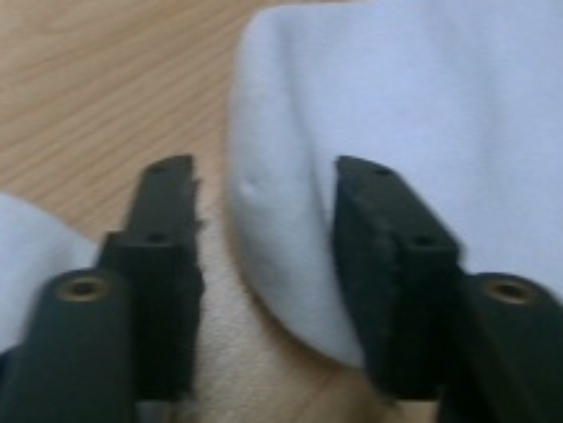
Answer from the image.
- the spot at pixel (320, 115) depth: 11.4 centimetres.
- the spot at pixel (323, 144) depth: 11.0 centimetres.
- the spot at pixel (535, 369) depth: 6.3 centimetres.
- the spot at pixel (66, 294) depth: 7.0 centimetres.
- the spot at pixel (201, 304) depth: 10.3 centimetres.
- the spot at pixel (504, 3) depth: 14.7 centimetres.
